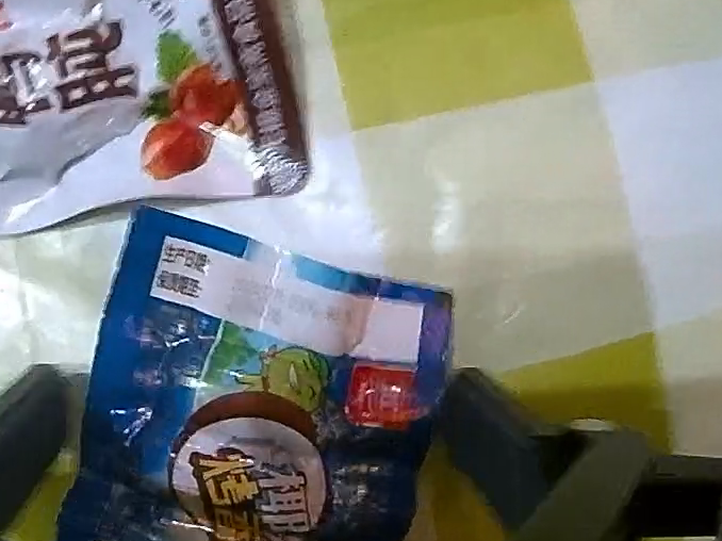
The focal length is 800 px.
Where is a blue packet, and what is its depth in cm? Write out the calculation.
Pixel: (266, 389)
Edges: (85, 407), (415, 489)
Apparent size = √((415 − 85)² + (489 − 407)²) = 340 px
Actual size ≈ 6.5 cm
Depth = focal length × actual size / apparent size = 800 × 6.5 / 340 = 15.3 cm
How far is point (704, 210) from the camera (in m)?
0.158
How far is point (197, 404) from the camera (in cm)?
14.2
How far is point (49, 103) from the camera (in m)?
0.155
